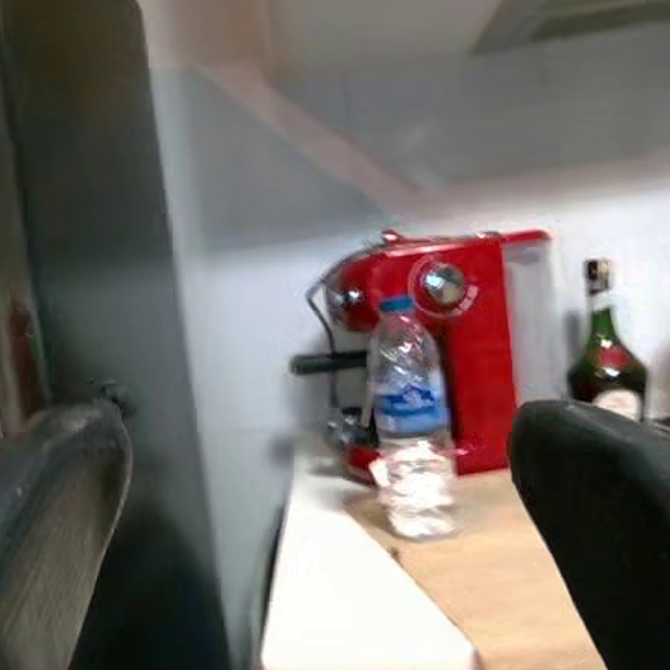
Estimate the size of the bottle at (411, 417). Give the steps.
Actual size ~ 20.5 cm
Edge pixels: (400, 297), (422, 537)
Size in the image = sqrt((422 - 400)**2 + (537 - 297)**2) = 241 px
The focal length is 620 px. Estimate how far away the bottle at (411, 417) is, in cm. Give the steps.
Depth = focal length * actual size / size in the image = 620 * 20.5 / 241 = 52.7 cm
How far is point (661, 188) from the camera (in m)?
0.878
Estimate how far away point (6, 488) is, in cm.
6.7
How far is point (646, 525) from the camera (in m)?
0.069
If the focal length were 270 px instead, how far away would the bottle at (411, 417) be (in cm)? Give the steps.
Depth = focal length * actual size / size in the image = 270 * 20.5 / 241 = 23.0 cm
